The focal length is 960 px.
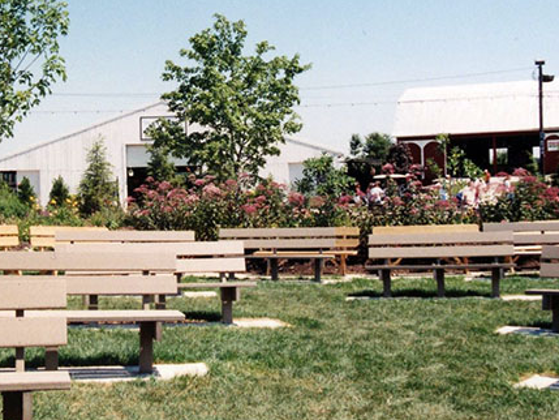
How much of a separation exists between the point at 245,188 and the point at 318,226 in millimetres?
2345

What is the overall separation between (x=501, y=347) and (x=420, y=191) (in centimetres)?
981

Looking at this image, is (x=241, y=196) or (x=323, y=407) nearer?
(x=323, y=407)

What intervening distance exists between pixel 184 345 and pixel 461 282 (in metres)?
7.14

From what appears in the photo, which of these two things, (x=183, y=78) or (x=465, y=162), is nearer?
(x=465, y=162)

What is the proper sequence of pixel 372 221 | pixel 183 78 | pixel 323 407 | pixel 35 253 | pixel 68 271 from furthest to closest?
1. pixel 183 78
2. pixel 372 221
3. pixel 68 271
4. pixel 35 253
5. pixel 323 407

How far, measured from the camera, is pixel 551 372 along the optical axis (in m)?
7.59

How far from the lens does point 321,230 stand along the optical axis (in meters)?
15.5

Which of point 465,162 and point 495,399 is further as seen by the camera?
point 465,162

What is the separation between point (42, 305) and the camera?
5.54 metres

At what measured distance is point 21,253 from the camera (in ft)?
25.5

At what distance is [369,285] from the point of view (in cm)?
1435

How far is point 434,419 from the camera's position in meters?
6.04

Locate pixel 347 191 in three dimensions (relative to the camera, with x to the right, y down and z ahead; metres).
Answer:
(1.27, -0.36, 18.32)

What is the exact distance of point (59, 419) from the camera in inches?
227

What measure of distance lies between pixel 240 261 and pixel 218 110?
24.5m

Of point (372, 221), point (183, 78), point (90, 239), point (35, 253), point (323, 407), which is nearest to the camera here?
point (323, 407)

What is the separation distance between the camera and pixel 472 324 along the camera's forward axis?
10059mm

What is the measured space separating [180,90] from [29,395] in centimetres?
3040

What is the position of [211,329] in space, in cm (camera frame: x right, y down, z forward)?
(-67, 118, 951)

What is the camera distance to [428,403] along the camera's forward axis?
6454 millimetres

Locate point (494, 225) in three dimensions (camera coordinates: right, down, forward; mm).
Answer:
(3255, 222, 14933)

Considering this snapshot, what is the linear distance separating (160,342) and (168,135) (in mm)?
27558
